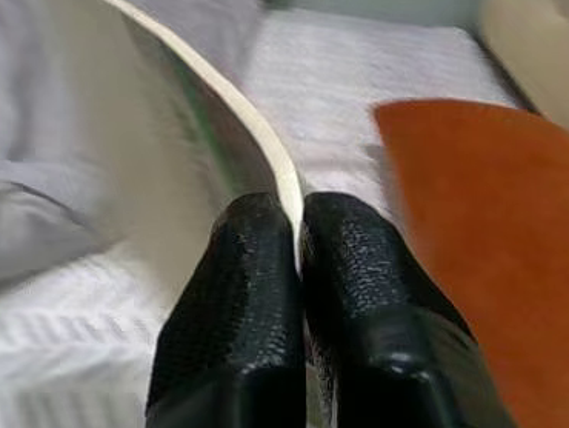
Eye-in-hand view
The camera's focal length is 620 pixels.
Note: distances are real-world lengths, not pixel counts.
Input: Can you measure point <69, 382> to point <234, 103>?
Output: Around 393 millimeters, point to point.
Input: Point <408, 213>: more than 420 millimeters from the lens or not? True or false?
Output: True
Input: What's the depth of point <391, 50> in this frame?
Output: 1051 millimeters or so.
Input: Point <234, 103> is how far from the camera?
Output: I'd estimate 121 millimeters.
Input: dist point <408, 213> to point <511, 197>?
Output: Approximately 95 millimeters.
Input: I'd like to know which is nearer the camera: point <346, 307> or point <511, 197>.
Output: Looks like point <346, 307>.
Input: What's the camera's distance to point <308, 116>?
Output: Close to 831 millimeters.
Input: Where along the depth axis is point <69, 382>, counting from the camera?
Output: 455 millimeters, roughly.
